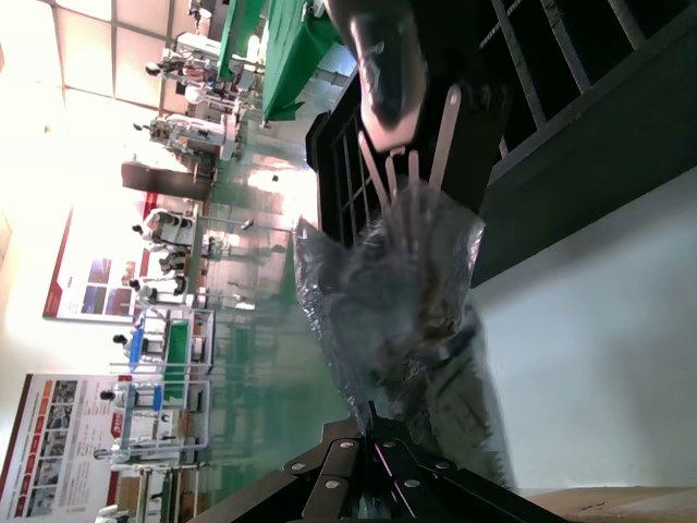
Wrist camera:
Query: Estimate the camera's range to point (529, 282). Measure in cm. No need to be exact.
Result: 48
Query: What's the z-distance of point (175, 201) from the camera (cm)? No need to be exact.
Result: 802
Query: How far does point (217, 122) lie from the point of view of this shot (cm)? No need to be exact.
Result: 645
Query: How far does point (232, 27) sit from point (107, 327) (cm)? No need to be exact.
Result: 511
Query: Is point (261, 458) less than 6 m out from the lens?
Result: Yes
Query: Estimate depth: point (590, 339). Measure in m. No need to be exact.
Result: 0.40
